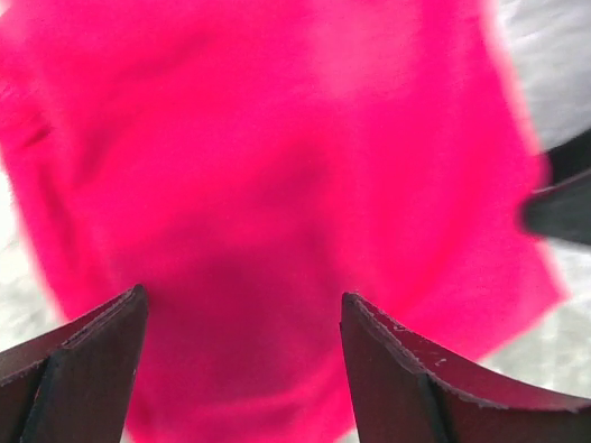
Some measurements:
- the magenta cloth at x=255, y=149 offset from gripper (L/R): Right: 0.3 centimetres
- forward gripper travel left to the magenta cloth: 6.2 centimetres
